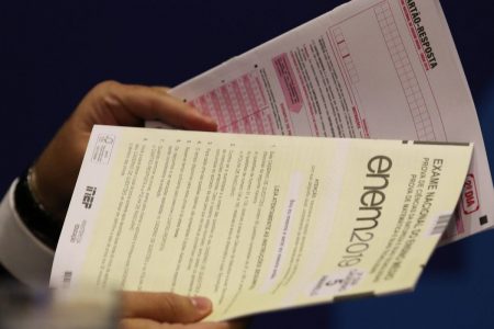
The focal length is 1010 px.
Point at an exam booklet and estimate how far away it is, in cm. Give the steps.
Location: (255, 215)
Edges: (64, 225), (452, 208)
Size in pixels = √((452 − 64)² + (225 − 208)²) = 388 px
Physical size ≈ 26.0 cm
Distance from the camera = focal length × physical size / size in pixels = 1010 × 26.0 / 388 = 67.7 cm
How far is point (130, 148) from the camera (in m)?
0.724
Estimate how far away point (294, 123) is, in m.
0.747
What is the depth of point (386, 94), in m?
0.716
